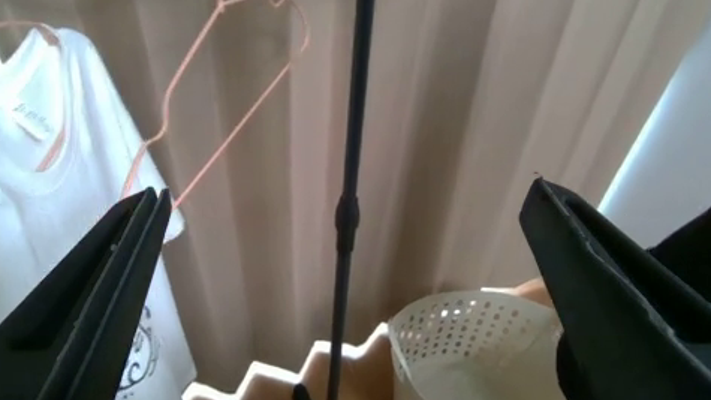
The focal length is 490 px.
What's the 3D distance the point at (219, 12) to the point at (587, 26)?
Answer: 769 millimeters
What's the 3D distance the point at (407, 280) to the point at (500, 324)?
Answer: 263 millimeters
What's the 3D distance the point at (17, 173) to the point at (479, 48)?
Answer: 827 millimeters
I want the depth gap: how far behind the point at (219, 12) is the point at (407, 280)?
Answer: 654 millimeters
